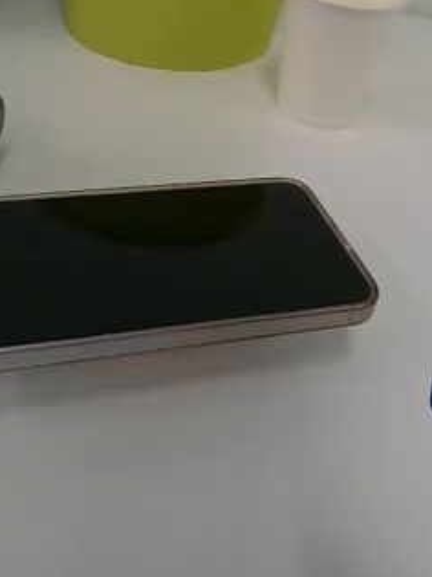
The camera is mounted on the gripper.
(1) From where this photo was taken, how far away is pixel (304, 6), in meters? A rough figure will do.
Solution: Around 0.38 meters
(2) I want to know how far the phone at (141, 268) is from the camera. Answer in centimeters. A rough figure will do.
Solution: Around 26 centimeters
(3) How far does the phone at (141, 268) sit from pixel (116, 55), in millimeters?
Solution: Around 256 millimeters
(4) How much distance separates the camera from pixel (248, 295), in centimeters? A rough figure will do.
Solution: Around 26 centimeters
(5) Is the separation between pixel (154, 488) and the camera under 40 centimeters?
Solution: Yes
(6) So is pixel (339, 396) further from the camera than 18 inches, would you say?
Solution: No
